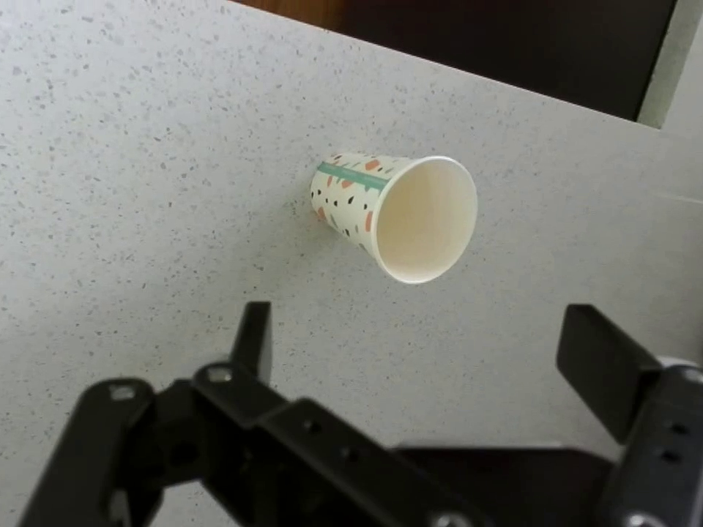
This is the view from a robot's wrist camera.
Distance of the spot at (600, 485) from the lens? about 8.9 centimetres
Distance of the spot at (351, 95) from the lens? about 42.4 centimetres
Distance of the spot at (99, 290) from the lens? about 36.5 centimetres
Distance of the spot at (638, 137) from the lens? about 64.4 centimetres
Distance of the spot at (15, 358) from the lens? about 34.9 centimetres
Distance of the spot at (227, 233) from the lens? about 40.4 centimetres
